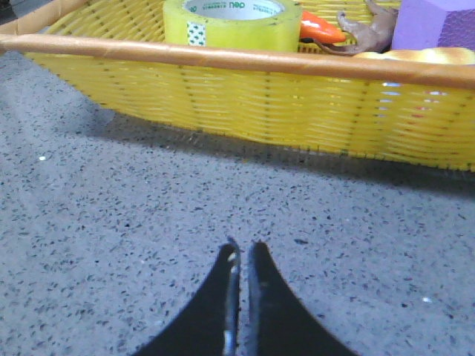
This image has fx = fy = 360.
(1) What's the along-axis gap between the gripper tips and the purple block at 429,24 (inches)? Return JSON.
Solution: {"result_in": 8.0}
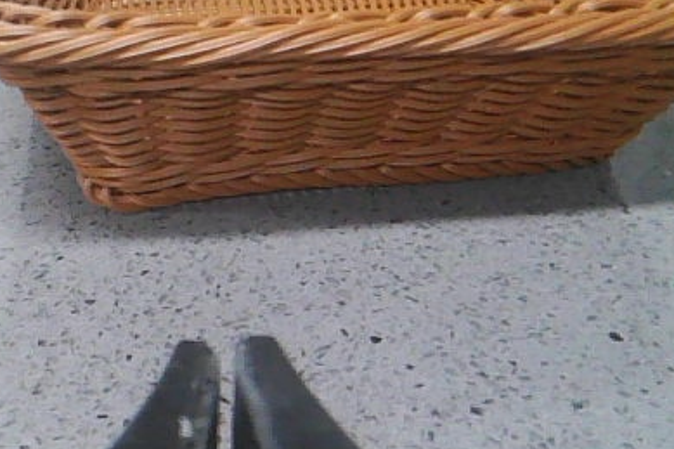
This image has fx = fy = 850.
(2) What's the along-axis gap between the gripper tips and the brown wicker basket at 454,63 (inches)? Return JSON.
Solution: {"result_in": 4.6}
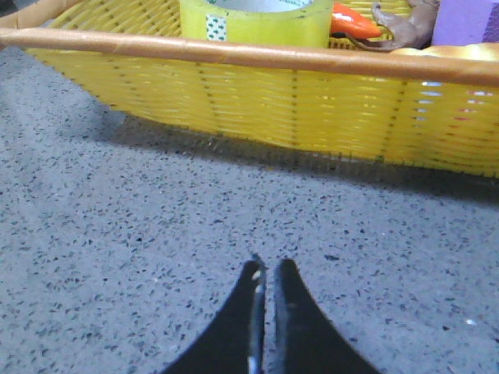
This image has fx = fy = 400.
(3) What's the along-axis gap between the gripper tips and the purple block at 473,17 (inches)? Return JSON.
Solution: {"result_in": 8.1}
